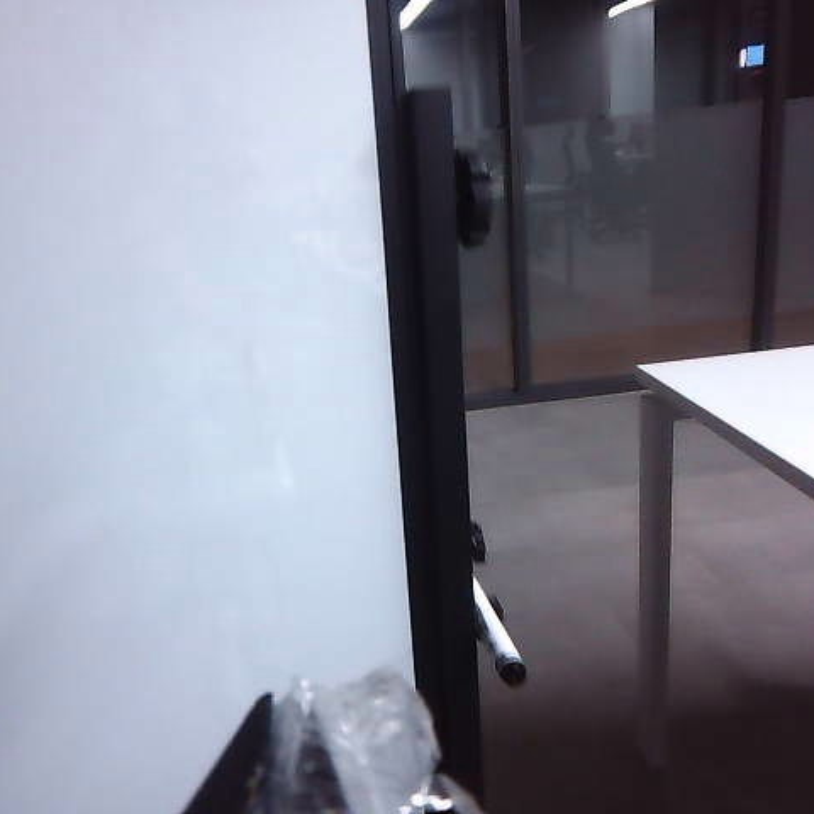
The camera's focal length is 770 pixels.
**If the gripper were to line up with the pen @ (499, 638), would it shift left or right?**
right

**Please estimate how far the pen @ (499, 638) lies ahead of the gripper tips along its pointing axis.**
around 0.249 m

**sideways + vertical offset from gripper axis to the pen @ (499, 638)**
right: 0.086 m; down: 0.267 m

